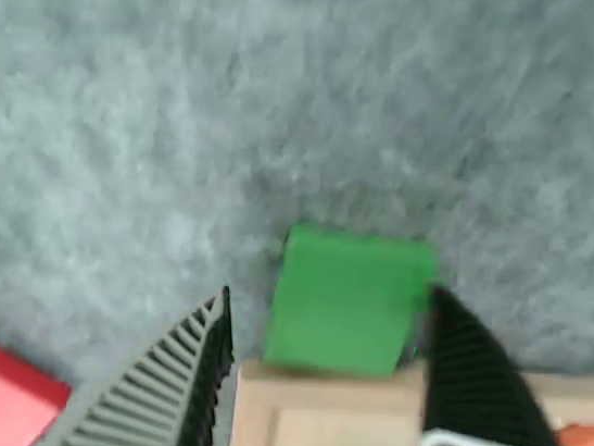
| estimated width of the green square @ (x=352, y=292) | 0.037 metres |
